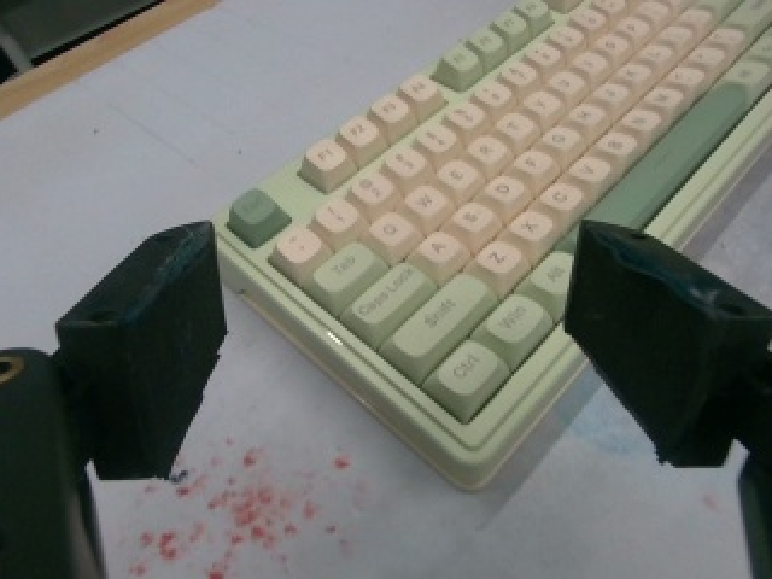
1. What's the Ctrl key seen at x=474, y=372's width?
Roughly 2.2 cm
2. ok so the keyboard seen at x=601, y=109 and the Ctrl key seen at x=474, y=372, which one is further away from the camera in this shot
The keyboard
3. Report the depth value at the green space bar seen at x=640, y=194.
Roughly 19.2 cm
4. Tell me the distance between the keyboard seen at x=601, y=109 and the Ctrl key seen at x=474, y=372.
Roughly 13.6 cm
